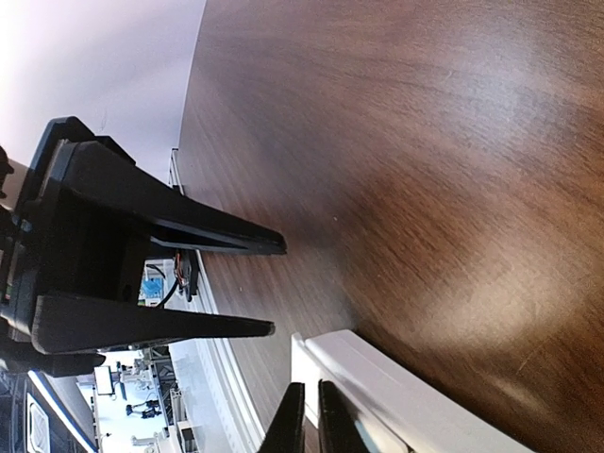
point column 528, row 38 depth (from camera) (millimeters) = 55
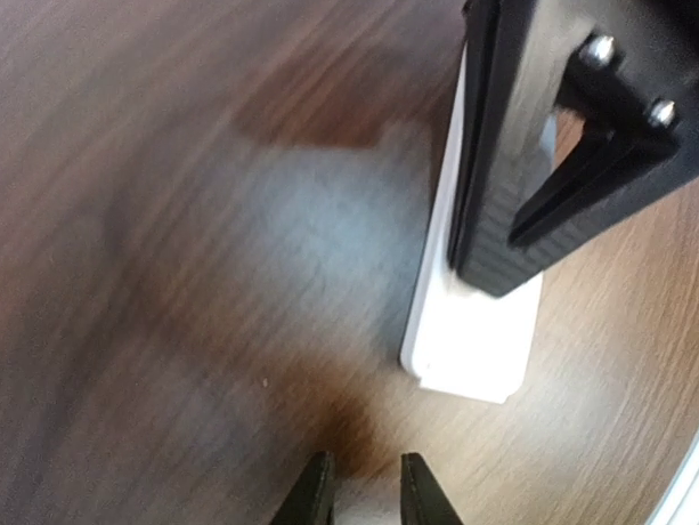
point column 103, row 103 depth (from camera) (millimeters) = 133
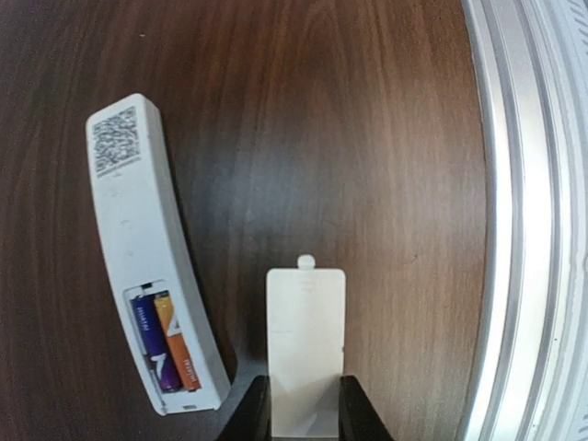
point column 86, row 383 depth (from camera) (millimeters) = 138
